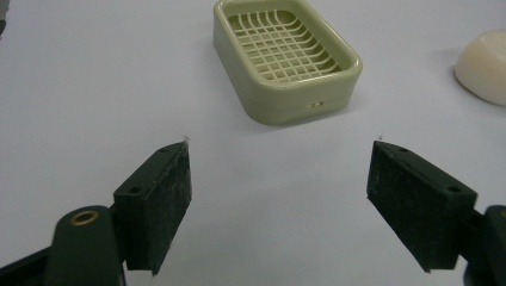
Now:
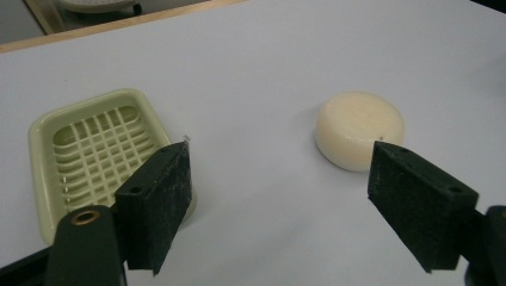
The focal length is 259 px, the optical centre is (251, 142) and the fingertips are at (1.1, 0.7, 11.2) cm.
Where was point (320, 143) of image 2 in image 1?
[461, 76]
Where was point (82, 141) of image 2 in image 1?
[249, 31]
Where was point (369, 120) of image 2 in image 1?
out of view
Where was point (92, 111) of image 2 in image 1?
[258, 7]
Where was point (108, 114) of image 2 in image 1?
[267, 14]
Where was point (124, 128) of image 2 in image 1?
[283, 27]
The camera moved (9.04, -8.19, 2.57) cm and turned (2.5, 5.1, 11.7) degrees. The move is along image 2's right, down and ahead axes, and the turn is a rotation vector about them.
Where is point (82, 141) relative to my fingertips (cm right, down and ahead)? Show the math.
Same point in image 1: (249, 31)
Lens distortion: small
With the camera's turn undone = (249, 31) rotated by (-2.5, -5.1, -11.7) degrees = (205, 48)
Disparity in x = 205 − 82 = 123 px
Pixels from centre = 205 − 251 = -46 px
Depth = (focal length × move right − pixels from centre × move ahead) / disparity = (259 × 9.04 − (-46) × 2.57) / 123 = (2341.36 − (-118.22)) / 123 = 2459.58 / 123 = 20.0 cm
Right of the camera ≈ -13.2 cm
Down from the camera ≈ -0.1 cm
From the fingertips = (right, down, depth) − fingertips = (-13.2, -0.1, 20.0) − (1.1, 0.7, 11.2) = (-14.3, -0.8, 8.8) cm
Between the fingers? no
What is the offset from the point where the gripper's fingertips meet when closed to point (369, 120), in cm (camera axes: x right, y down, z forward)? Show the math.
Same point in image 1: out of view, so can't triangulate
Estimated depth ≈ 19.2 cm
Right of the camera = (x − centre x) × depth / focal length = (369 − 251) × 19.2 / 259 = 8.7 cm
Down from the camera = (y − centre y) × depth / focal length = (120 − 142) × 19.2 / 259 = -1.6 cm
From the fingertips = (right, down, depth) − fingertips = (8.7, -1.6, 19.2) − (1.1, 0.7, 11.2) = (7.6, -2.3, 8.0) cm
Between the fingers? no
